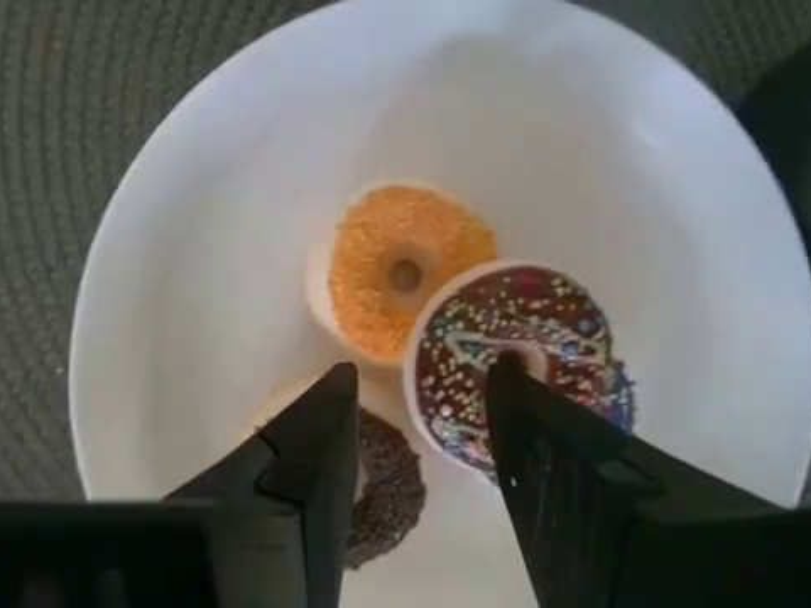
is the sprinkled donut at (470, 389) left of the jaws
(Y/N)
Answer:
N
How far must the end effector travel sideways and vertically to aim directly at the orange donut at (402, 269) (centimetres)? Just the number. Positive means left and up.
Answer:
+0.1, +1.7
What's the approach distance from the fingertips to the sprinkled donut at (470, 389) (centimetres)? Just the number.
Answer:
0.7
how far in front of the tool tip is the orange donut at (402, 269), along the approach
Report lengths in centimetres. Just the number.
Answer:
3.2
